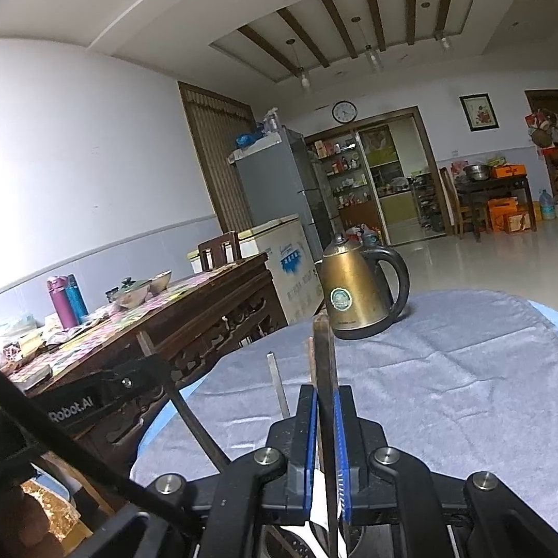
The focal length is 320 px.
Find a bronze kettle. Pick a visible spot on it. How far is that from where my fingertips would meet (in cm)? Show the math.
Where the fingertips would meet: at (323, 398), depth ≈ 12.9 cm
Bronze kettle: at (362, 308), depth ≈ 67.5 cm
Ahead = object depth - fingertip depth = 67.5 - 12.9 = 54.6 cm
Right of the fingertips ≈ 8.8 cm
Down from the fingertips ≈ -4.1 cm
Straight-line distance = √(ahead² + right² + down²) = √(54.6² + 8.8² + (-4.1)²) = 55.5 cm
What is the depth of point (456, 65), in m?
3.273
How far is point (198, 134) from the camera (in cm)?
247.0
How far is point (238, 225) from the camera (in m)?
2.949
